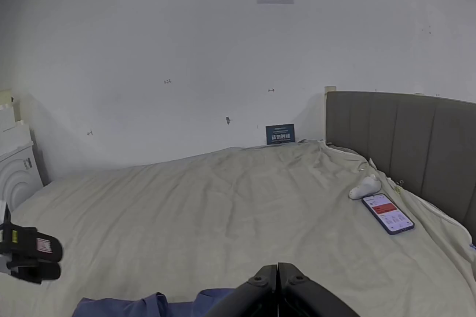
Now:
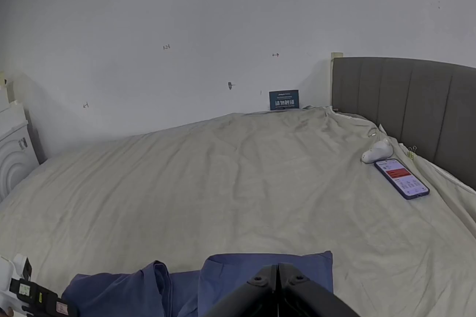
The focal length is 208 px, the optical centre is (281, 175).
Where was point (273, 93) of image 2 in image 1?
[270, 127]
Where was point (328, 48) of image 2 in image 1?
[321, 82]
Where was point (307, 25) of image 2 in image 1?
[301, 60]
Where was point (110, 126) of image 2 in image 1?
[113, 155]
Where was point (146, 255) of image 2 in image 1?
[146, 284]
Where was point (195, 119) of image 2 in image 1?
[195, 152]
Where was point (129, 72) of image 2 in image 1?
[131, 104]
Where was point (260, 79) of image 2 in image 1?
[256, 114]
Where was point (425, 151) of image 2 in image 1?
[412, 185]
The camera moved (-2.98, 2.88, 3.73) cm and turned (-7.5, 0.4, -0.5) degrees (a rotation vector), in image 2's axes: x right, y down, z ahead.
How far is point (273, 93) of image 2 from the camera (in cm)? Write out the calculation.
In image 1: (270, 127)
Lens distortion: small
Without the rotation = (270, 127) rotated by (7.5, -0.4, 0.5) degrees = (269, 97)
Shift in x = 269 - 273 = -4 px, too small to triangulate
Depth by eye: about 115.9 cm
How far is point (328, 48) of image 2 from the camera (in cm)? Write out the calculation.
In image 1: (321, 82)
Lens distortion: too large to triangulate
Depth by eye: about 108.1 cm
